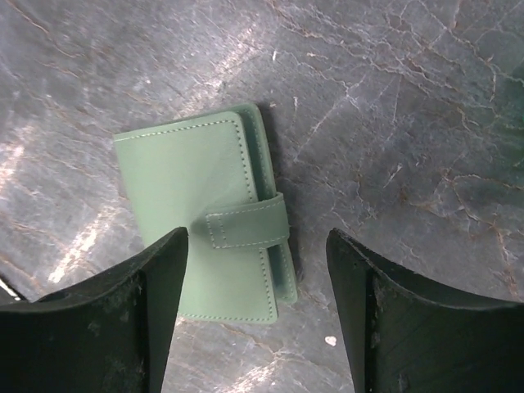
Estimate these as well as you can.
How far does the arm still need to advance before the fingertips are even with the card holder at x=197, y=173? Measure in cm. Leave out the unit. 2.3
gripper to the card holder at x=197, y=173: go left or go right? left
